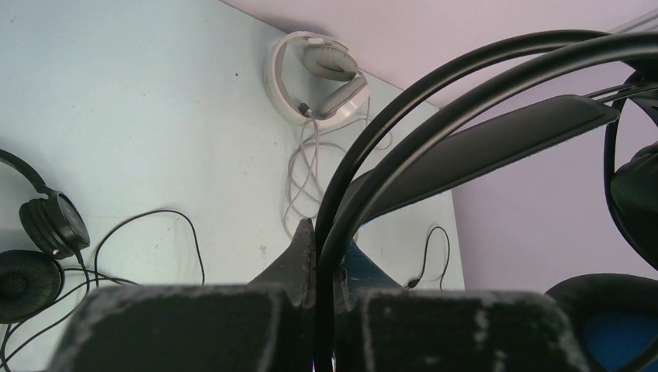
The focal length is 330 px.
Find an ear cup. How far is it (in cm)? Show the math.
Pixel: (327, 61)
Edge pixels: (303, 57), (357, 67)
Apparent span = √((357 − 303)² + (67 − 57)²) = 55 px
True span ≈ 10.9 cm
Depth = focal length × true span ÷ apparent span = 330 × 10.9 ÷ 55 = 65.4 cm
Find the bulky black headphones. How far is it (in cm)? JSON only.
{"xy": [51, 220], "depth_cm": 32.4}
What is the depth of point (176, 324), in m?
0.032
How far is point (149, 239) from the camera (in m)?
0.433
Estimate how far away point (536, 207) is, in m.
0.828
